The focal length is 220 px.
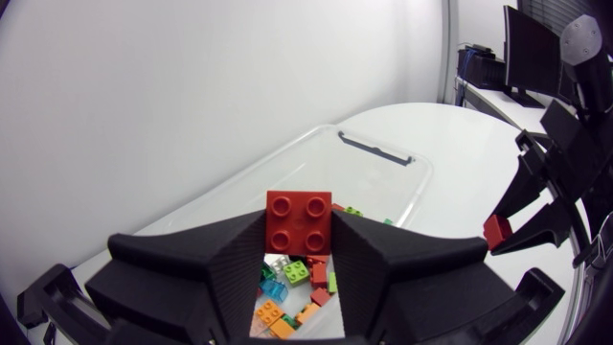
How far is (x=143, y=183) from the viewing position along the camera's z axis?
40.5 centimetres

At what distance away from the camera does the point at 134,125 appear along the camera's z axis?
35.2 cm

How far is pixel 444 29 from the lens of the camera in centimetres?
60.8

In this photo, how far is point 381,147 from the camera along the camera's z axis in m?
0.282

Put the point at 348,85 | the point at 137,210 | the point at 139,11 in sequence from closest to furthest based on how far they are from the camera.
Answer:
the point at 139,11
the point at 137,210
the point at 348,85

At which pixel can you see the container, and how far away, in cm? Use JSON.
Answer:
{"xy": [369, 177], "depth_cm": 31.7}

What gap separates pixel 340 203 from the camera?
380mm

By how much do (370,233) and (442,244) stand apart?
0.024 meters

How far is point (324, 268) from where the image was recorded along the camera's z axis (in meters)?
0.284

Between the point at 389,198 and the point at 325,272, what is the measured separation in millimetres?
143

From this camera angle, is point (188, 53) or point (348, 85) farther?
point (348, 85)

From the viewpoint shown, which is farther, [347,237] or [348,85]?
[348,85]

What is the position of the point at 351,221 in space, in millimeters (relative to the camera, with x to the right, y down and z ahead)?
(20, 25, 78)

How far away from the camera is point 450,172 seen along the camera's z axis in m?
0.442

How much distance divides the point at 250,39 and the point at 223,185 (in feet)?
1.173

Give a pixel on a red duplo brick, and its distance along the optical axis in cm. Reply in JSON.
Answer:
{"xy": [299, 213], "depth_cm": 10.0}

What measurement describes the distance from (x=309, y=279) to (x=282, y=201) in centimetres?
25.9

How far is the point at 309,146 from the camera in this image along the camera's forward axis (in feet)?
1.065

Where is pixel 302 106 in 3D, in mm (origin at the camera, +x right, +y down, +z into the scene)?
(13, -142, 613)
